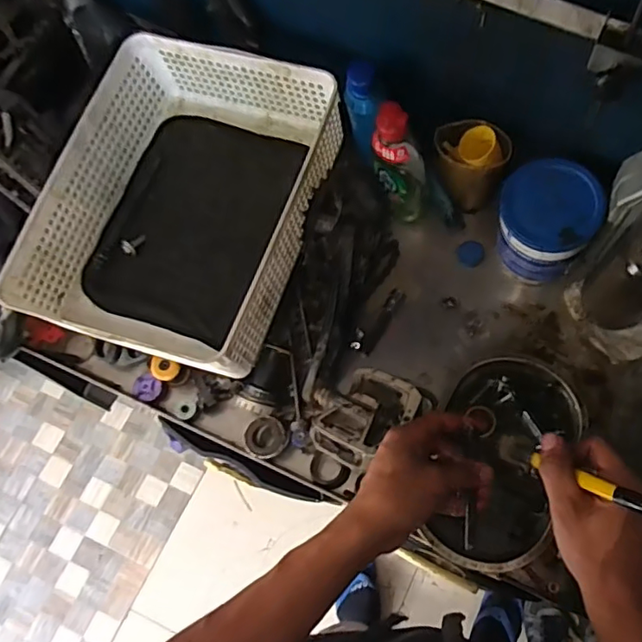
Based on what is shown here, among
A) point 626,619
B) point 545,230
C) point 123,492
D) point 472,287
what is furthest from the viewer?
point 123,492

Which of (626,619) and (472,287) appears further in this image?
(472,287)

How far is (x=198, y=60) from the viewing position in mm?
665

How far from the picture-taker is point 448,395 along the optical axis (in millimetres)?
567

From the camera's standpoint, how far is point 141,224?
67.2cm

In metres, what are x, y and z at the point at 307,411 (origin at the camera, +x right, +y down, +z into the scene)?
(-0.010, 0.100, 0.604)

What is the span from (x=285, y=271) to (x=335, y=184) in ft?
0.350

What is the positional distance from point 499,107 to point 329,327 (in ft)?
0.951

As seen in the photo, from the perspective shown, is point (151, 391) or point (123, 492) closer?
point (151, 391)

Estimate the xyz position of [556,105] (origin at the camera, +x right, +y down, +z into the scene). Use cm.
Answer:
(24.3, -21.8, 55.4)

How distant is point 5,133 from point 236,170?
0.217 metres

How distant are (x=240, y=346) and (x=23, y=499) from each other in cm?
128.0

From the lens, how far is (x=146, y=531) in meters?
1.460

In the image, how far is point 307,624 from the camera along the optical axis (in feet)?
1.312

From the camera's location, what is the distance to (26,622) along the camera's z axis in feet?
4.673

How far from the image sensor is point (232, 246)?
0.679 m

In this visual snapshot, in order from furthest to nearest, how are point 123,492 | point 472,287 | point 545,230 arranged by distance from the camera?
point 123,492
point 472,287
point 545,230

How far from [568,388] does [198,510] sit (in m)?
1.144

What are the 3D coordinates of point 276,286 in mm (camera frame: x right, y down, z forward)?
(-40, -32, 592)

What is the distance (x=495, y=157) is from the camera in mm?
579

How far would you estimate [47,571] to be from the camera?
4.833 feet

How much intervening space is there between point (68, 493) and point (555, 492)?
4.710ft

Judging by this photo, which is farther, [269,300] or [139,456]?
[139,456]
